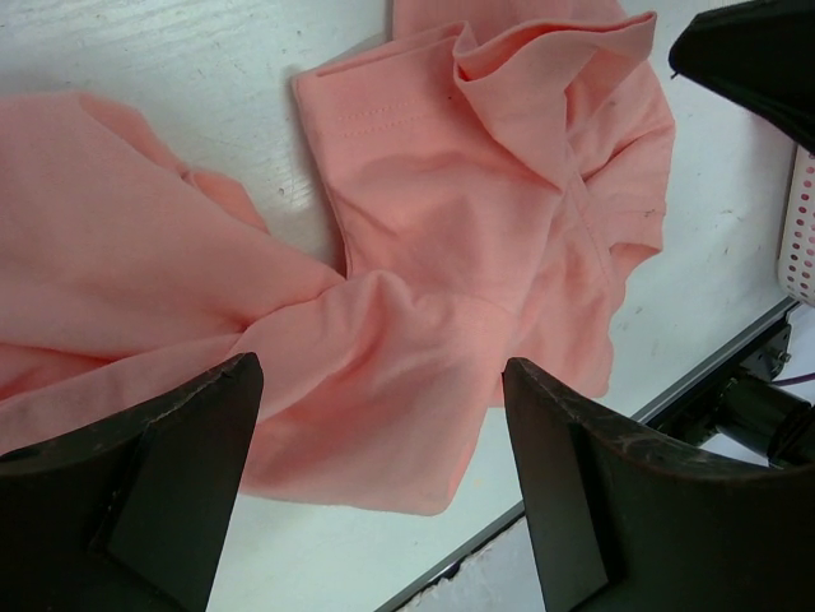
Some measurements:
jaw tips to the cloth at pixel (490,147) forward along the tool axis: 10.7 cm
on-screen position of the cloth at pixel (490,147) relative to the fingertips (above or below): above
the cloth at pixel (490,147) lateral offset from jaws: 4.4 cm to the right
